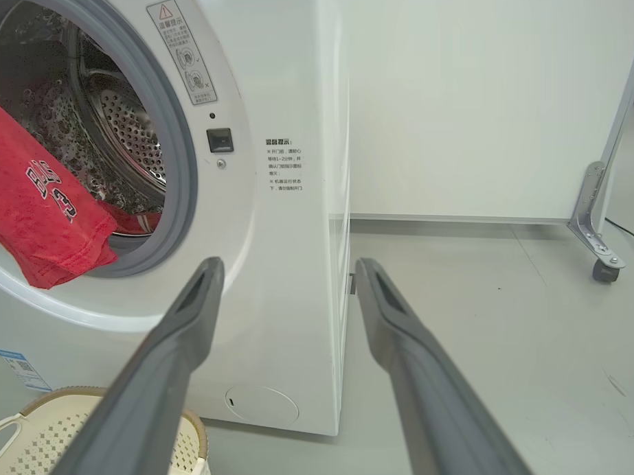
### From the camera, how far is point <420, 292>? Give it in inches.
That's 31.4 in.

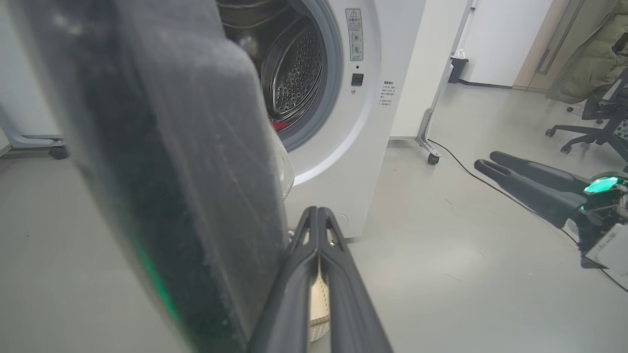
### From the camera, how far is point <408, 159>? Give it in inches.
That's 44.9 in.

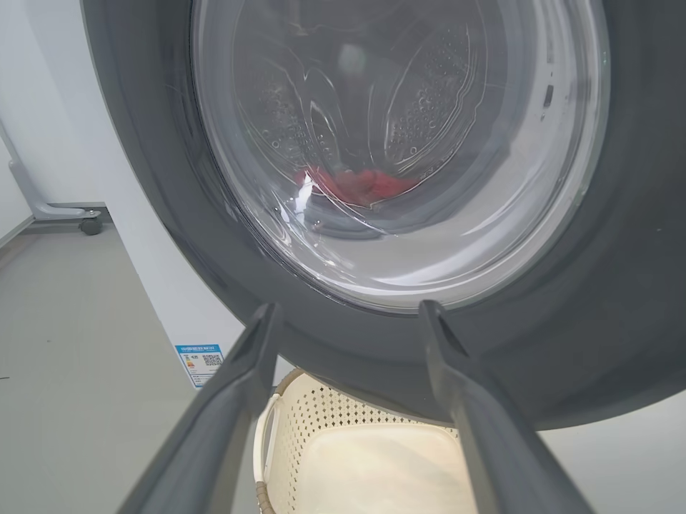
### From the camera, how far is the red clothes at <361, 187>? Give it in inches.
That's 16.2 in.

